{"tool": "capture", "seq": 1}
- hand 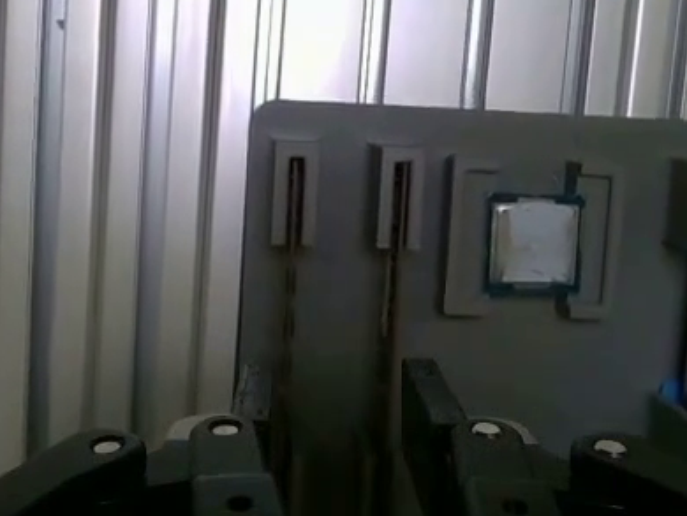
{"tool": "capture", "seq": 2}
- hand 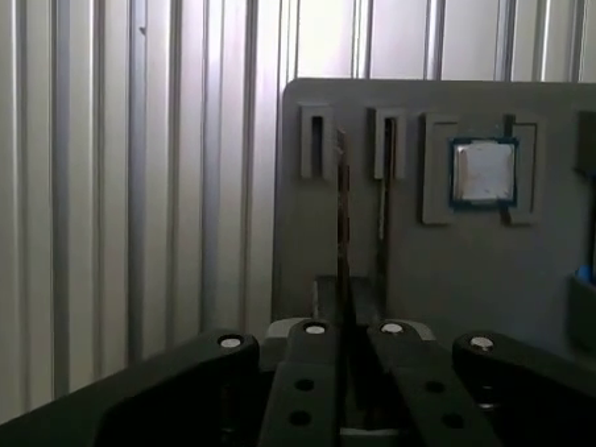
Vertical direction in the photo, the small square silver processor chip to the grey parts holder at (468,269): down.
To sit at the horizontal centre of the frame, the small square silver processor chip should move left.
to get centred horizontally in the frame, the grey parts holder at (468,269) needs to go left.
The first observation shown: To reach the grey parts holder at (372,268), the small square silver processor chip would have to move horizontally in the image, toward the left.
